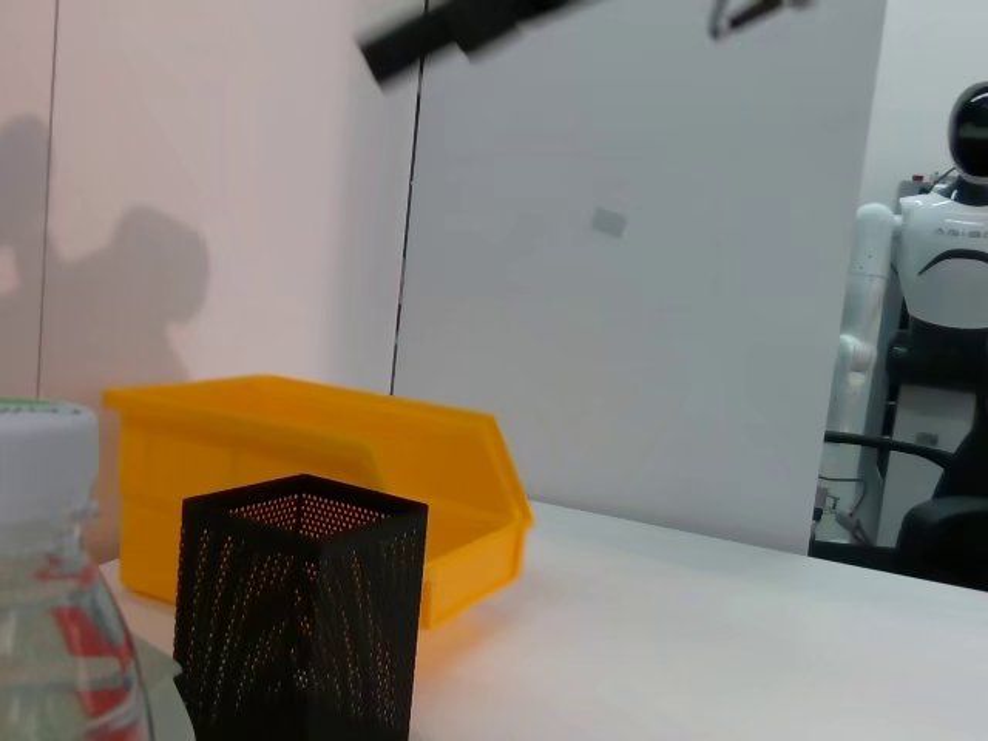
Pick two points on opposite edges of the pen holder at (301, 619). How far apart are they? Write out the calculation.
Actual size ≈ 9.6 cm
Edge pixels: (177, 604), (419, 615)
Apparent size = √((419 − 177)² + (615 − 604)²) = 242 px
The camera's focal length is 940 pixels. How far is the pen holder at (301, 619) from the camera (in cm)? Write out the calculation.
Depth = focal length × actual size / apparent size = 940 × 9.6 / 242 = 37.3 cm
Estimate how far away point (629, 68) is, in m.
0.80
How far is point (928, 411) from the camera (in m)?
2.32
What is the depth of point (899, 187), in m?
2.34
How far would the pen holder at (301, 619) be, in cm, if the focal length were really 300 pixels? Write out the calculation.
Depth = focal length × actual size / apparent size = 300 × 9.6 / 242 = 11.9 cm
